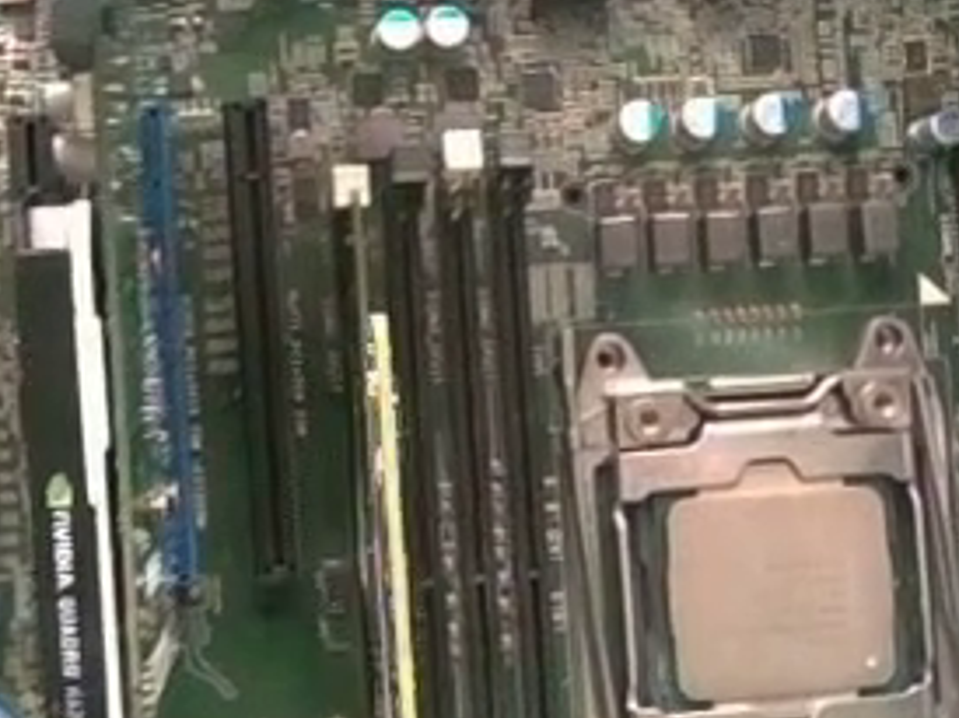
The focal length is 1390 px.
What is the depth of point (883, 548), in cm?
26.7
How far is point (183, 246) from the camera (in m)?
0.27
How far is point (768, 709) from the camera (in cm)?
26.6
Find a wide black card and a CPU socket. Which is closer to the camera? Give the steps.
Wide black card: at (64, 544), depth ≈ 19.8 cm
CPU socket: at (761, 593), depth ≈ 26.5 cm
Compare the depths: 19.8 < 26.5
Closer to the camera: wide black card
